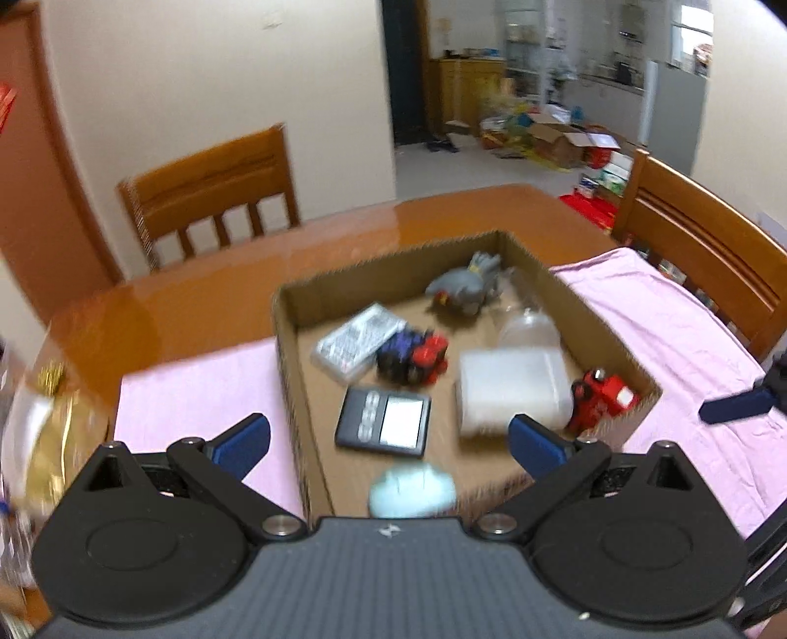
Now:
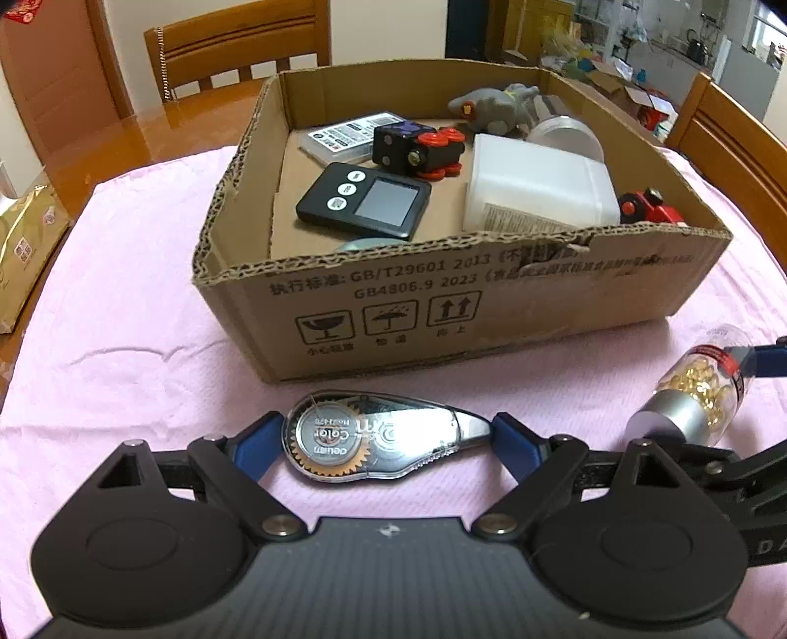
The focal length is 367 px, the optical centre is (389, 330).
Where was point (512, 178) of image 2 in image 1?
[491, 398]
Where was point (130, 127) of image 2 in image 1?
[130, 301]
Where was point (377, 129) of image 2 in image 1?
[378, 350]
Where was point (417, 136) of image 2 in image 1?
[411, 356]
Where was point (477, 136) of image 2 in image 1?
[461, 358]
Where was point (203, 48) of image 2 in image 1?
[176, 199]
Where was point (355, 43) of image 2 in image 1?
[307, 149]
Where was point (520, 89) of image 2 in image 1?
[484, 262]
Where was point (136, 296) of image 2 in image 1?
hidden
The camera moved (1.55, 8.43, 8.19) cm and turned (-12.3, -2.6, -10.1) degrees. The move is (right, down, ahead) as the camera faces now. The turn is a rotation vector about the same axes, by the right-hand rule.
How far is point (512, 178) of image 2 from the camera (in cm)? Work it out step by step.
In image 1: (491, 398)
Lens distortion: too large to triangulate
Estimated depth ≈ 16.7 cm
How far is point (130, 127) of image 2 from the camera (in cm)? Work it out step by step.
In image 1: (130, 301)
Lens distortion: too large to triangulate
Estimated depth ≈ 37.5 cm
